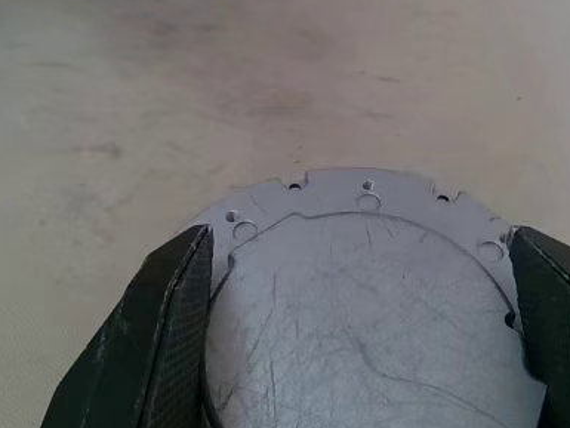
Prompt: depth from camera for point (317, 360)
Measure in centimeters. Round it.
Response: Around 9 centimetres

Prompt: depth from camera for point (416, 159)
Measure in centimeters. Round it.
Response: Around 17 centimetres

Prompt: depth from camera for the lid at (372, 344)
Measure in centimeters. Round it.
Response: Around 9 centimetres

Prompt: depth from camera for point (367, 97)
Measure in centimeters. Round it.
Response: Around 19 centimetres

Prompt: depth from camera for point (293, 212)
Measure in centimeters. Round it.
Response: Around 11 centimetres

Prompt: depth from camera for point (530, 270)
Measure in centimeters. Round it.
Response: Around 9 centimetres

